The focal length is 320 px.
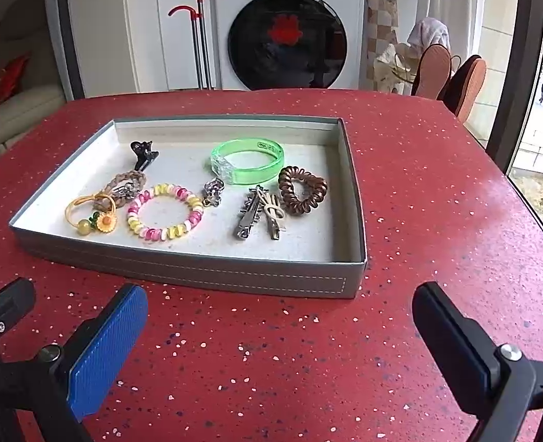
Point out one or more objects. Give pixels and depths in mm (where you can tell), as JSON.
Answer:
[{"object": "brown spiral tie", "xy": [303, 191]}, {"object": "flower", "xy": [106, 222], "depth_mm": 248}, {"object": "pink-yellow bead bracelet", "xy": [166, 211]}, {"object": "grey tray", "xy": [195, 271], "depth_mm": 196}, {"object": "green bangle", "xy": [248, 160]}]

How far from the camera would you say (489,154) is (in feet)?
3.071

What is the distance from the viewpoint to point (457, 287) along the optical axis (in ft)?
0.653

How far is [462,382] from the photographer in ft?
0.222

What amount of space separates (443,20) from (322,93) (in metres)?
0.862

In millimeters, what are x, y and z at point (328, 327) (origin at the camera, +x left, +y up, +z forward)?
(-35, -67, 187)

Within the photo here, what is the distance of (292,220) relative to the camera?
256 millimetres

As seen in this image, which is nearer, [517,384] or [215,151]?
[517,384]

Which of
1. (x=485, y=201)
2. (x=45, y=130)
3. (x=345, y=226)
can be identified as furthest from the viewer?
(x=45, y=130)

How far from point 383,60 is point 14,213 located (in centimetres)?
109.5

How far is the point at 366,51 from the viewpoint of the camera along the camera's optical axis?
118.8cm

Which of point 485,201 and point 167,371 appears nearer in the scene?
point 167,371

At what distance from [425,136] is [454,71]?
2.653 ft

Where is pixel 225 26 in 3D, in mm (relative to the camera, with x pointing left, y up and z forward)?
(197, 795, 1110)

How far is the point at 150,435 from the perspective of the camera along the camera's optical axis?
0.134 metres

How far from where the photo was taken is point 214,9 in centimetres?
106.7

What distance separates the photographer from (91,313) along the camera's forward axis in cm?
19.2

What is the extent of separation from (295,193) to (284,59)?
1.110 metres
